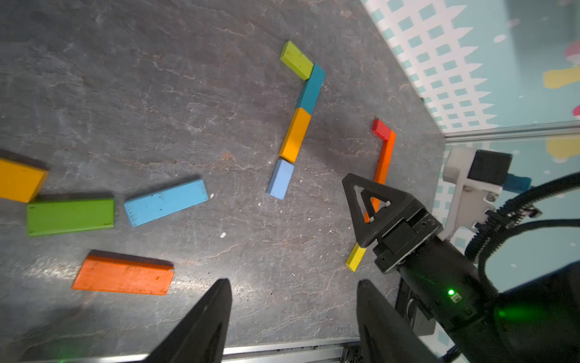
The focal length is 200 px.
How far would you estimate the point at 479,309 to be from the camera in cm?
15.8

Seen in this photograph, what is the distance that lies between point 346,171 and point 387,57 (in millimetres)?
327

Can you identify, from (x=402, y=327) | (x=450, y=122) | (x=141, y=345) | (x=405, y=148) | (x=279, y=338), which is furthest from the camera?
(x=450, y=122)

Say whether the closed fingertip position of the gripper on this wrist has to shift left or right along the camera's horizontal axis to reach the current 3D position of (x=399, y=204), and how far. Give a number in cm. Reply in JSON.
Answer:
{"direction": "right", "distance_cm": 10.2}

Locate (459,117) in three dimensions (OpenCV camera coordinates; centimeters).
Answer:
(62.8, -20.5, 75.8)

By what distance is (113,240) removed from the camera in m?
0.235

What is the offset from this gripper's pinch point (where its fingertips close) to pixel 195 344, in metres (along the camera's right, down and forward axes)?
(-0.033, 0.002, -0.027)

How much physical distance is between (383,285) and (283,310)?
35.8 cm

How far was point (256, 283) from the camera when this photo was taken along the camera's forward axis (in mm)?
345

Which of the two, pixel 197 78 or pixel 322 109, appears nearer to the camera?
pixel 197 78

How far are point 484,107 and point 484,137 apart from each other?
5.71 inches

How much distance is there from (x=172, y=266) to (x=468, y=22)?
30.13 inches

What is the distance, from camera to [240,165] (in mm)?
319

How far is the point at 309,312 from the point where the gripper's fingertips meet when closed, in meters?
0.395

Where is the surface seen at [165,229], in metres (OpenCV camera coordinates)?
(-0.167, 0.066, 0.265)

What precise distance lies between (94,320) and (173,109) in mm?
247

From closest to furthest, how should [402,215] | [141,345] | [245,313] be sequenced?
1. [402,215]
2. [141,345]
3. [245,313]

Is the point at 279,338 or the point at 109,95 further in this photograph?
the point at 279,338

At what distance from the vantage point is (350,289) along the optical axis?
501 millimetres

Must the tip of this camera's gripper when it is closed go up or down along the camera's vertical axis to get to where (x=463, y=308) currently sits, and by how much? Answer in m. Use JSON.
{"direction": "down", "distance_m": 0.049}

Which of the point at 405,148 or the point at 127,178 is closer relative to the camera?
the point at 127,178

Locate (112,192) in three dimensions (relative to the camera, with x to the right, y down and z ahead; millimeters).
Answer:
(-207, 18, 233)

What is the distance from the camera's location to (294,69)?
0.363 meters

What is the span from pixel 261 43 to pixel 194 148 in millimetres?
193

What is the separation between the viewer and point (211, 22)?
28.4 centimetres

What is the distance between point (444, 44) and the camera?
54.3 cm

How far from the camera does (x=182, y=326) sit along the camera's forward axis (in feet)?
0.219
